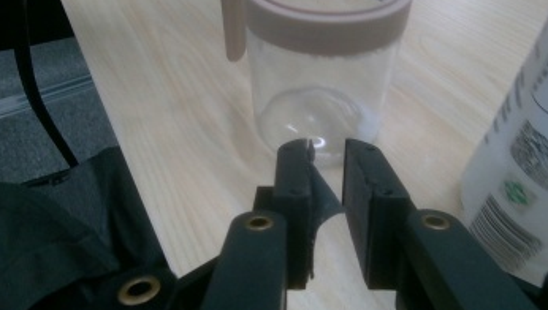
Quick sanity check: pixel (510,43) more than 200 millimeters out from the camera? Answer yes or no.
Yes
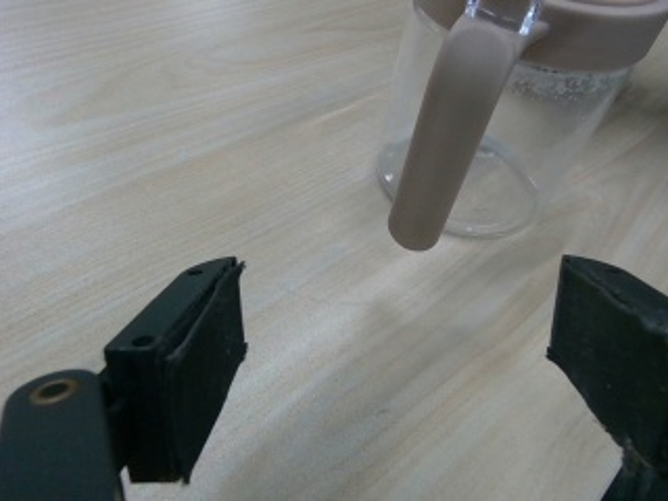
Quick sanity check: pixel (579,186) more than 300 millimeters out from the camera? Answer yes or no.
No
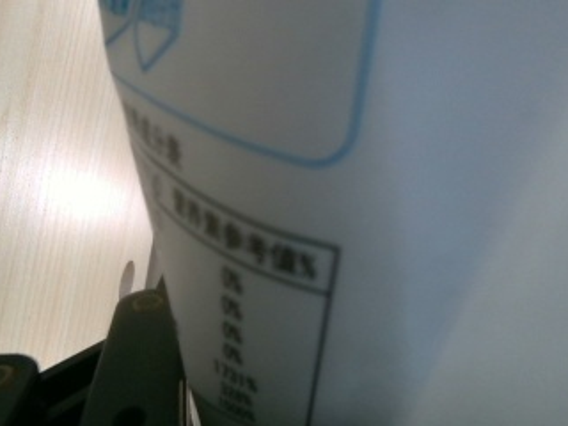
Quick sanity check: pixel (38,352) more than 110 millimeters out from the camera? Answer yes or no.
Yes
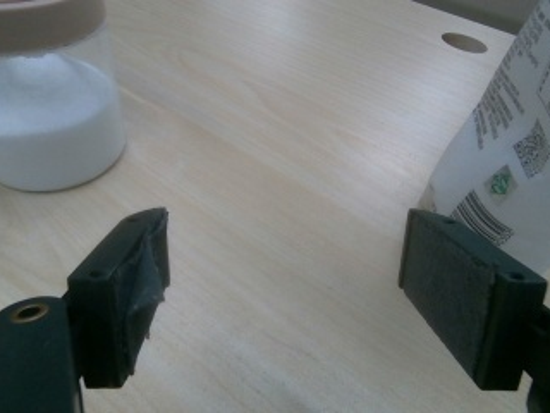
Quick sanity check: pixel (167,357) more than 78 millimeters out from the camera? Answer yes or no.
Yes
